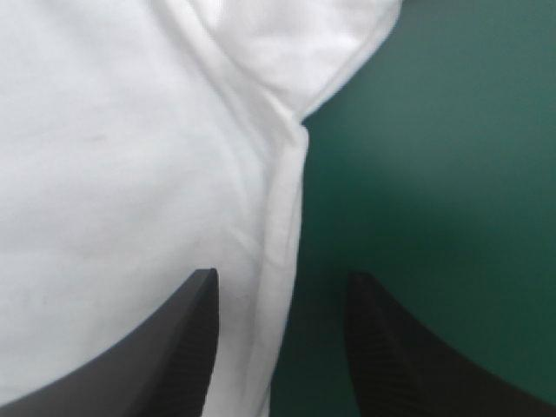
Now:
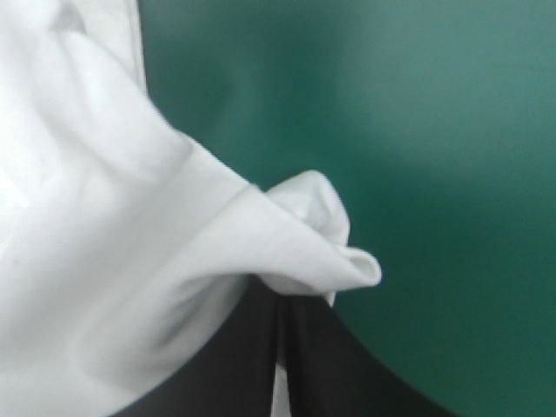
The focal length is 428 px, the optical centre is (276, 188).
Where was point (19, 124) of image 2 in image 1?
out of view
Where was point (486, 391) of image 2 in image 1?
out of view
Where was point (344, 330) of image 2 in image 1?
on the gripper
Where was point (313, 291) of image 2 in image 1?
moved
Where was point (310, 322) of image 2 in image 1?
on the gripper
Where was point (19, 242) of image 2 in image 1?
out of view
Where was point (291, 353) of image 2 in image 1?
on the gripper
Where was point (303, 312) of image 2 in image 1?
on the gripper
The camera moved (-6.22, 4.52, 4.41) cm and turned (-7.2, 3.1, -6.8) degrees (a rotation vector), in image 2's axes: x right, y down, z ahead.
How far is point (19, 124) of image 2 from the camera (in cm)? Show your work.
Match in image 1: out of view, so can't triangulate
Depth by eye ≈ 10.6 cm
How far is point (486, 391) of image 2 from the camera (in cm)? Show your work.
Match in image 1: out of view, so can't triangulate
Depth by eye ≈ 13.0 cm
